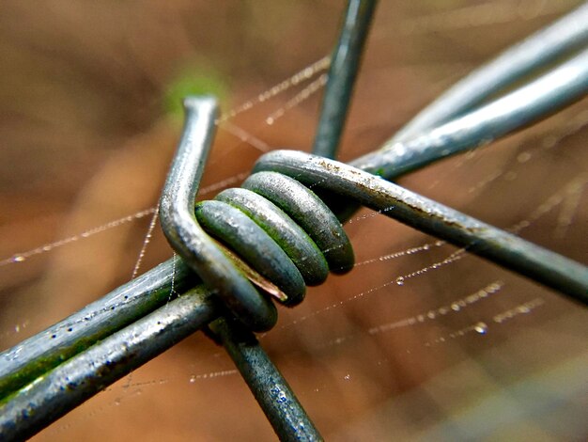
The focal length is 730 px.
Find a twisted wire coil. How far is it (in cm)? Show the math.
Location: (248, 230)
Edges: (175, 157), (304, 292)
Size in pixels = √((304 - 175)² + (292 - 157)²) = 187 px
Real size ≈ 1.4 cm
Distance = focal length × real size / size in pixels = 730 × 1.4 / 187 = 5.5 cm
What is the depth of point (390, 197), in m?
0.056
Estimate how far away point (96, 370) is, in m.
0.050
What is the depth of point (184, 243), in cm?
5.1
